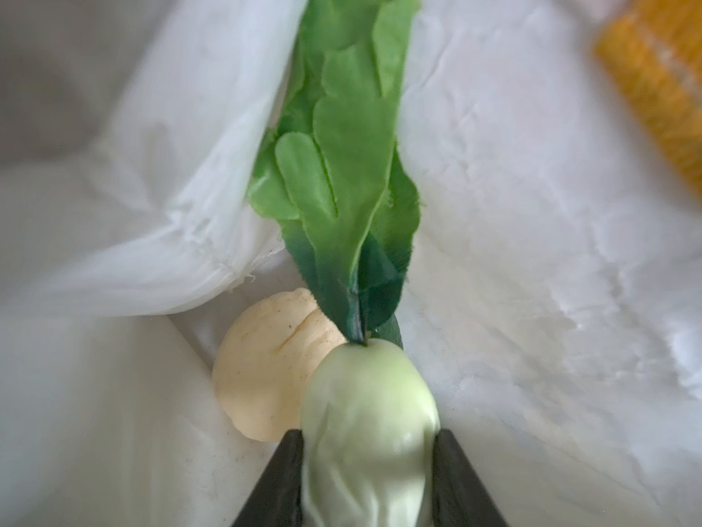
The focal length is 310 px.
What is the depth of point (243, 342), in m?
0.160
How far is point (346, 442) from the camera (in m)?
0.081
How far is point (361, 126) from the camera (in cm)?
7.2
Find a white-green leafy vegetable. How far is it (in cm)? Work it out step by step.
Location: (369, 410)
Endpoints: (304, 442), (432, 442)
Apparent size = 432 - 304 = 128 px
Actual size: about 3.5 cm
Depth = focal length * actual size / apparent size = 310 * 3.5 / 128 = 8.5 cm
